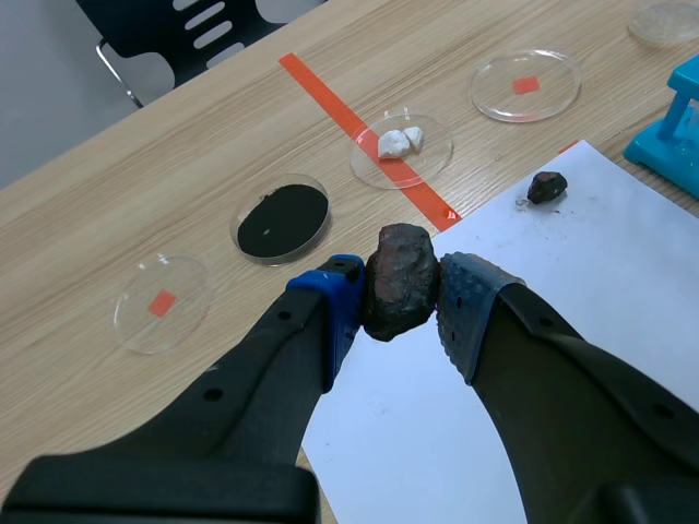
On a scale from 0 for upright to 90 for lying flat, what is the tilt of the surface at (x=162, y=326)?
89 deg

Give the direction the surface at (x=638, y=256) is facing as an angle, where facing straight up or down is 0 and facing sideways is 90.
0 deg

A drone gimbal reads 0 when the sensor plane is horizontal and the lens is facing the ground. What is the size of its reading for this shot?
35 deg

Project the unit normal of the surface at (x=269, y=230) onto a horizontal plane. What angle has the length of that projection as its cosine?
88 deg

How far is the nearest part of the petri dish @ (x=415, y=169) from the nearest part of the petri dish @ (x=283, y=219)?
0.03 m

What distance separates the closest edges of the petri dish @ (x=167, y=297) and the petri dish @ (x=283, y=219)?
0.03 m

